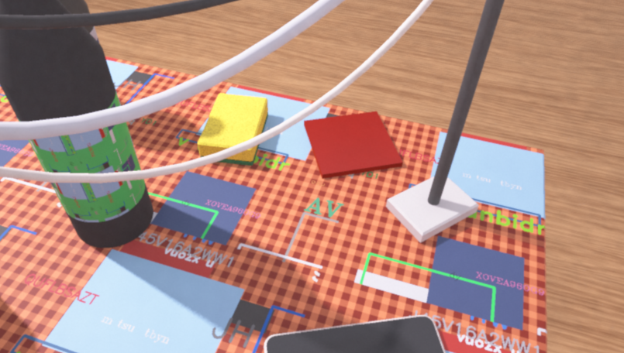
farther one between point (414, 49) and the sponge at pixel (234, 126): point (414, 49)
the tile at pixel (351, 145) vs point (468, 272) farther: tile at pixel (351, 145)
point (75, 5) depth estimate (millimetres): 503
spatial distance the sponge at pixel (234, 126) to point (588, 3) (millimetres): 2431
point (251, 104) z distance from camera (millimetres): 590
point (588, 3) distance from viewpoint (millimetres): 2383
